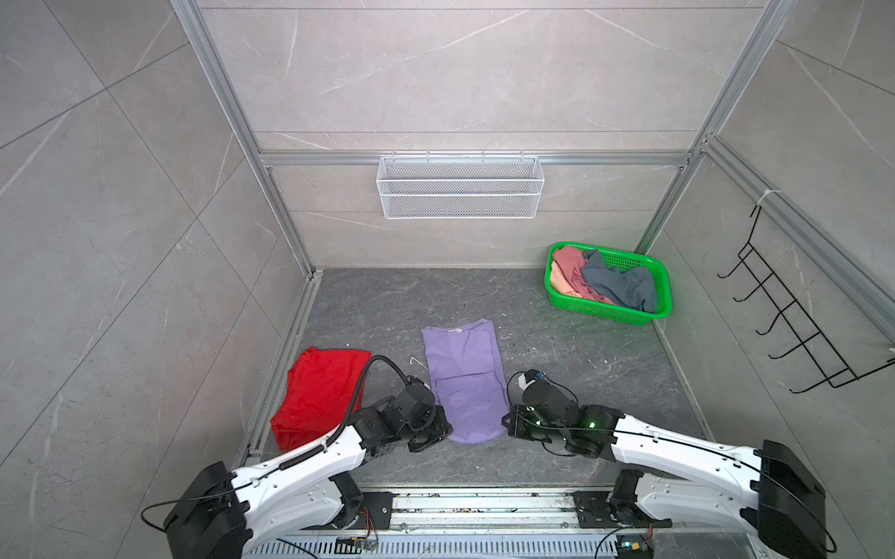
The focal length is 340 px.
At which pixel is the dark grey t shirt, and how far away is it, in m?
(634, 287), 1.084 m
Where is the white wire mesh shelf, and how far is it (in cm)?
(406, 192), 89.5 cm
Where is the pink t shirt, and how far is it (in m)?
(567, 276), 1.060 m
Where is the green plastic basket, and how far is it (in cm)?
(600, 283), 105.8 cm
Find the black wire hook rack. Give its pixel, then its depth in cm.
(767, 278), 73.4 cm
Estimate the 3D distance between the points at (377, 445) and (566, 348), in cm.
65.2
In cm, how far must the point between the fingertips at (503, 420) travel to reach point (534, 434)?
12.3
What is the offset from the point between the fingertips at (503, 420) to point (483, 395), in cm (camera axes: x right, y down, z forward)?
-3.8, -2.3, 12.5
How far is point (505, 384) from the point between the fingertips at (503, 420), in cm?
14.5
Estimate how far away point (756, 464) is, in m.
0.440
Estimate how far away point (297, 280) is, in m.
1.217
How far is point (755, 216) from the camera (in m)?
0.747
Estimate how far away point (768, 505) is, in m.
0.402
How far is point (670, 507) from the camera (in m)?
0.578
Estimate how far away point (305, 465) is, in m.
0.486
